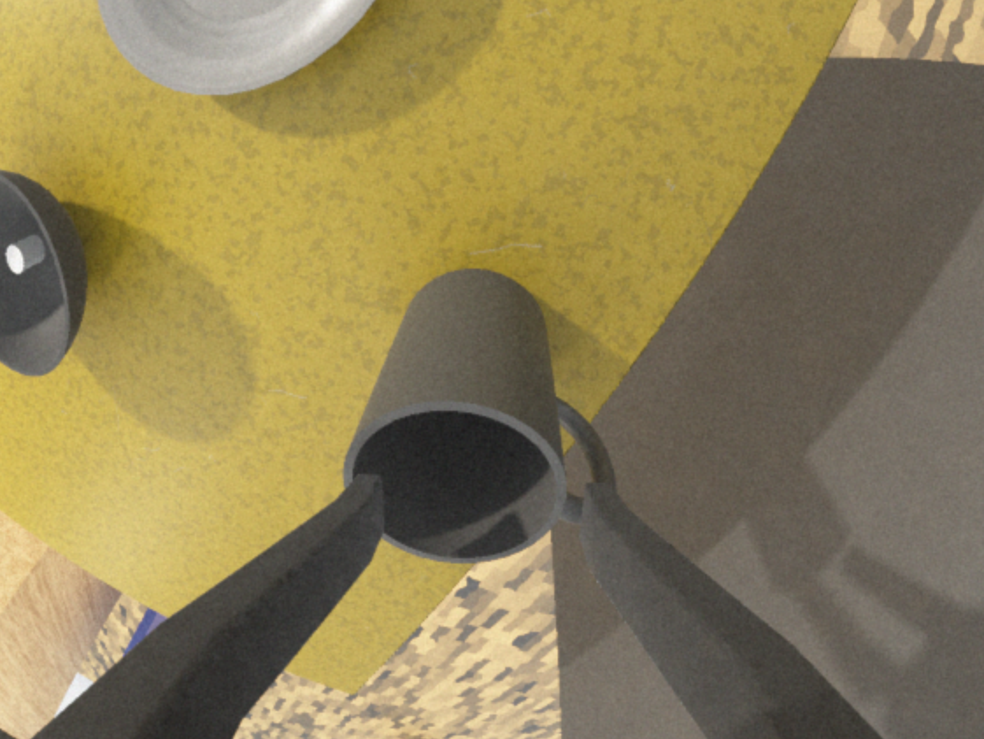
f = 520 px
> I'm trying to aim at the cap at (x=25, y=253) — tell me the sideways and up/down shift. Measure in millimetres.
259 millimetres left and 89 millimetres up
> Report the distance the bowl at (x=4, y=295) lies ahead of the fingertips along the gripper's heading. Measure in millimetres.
83 millimetres
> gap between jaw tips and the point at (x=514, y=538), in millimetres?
27 millimetres
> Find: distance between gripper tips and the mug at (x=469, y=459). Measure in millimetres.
66 millimetres
